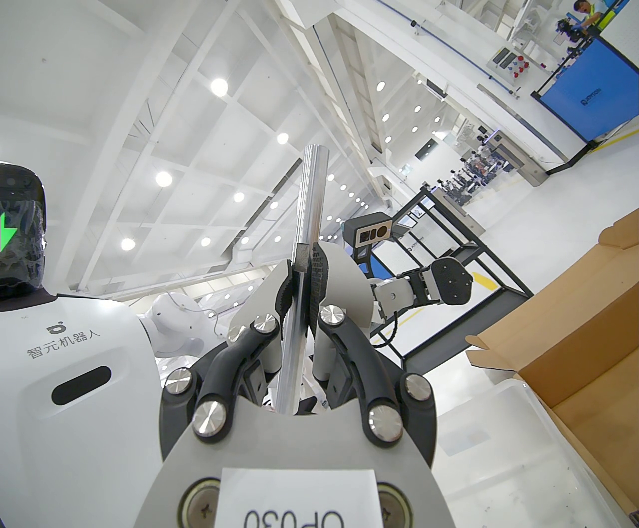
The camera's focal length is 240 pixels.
In this image, the depth of the point at <474, 402> is roughly 28.3 cm.
In this image, the depth of the point at <188, 113> is roughly 316.6 cm.
In this image, the depth of the point at <401, 148> is roughly 554.5 cm.
In this image, the depth of the point at <458, 29> is roughly 260.6 cm.
In this image, the depth of the point at <356, 491> is roughly 4.8 cm.
In this image, the depth of the point at <205, 494> is roughly 4.9 cm.
From where the picture was taken, the point at <274, 364> is about 9.3 cm away.
The point at <274, 364> and the point at <401, 148> sit about 656.8 cm from each other.
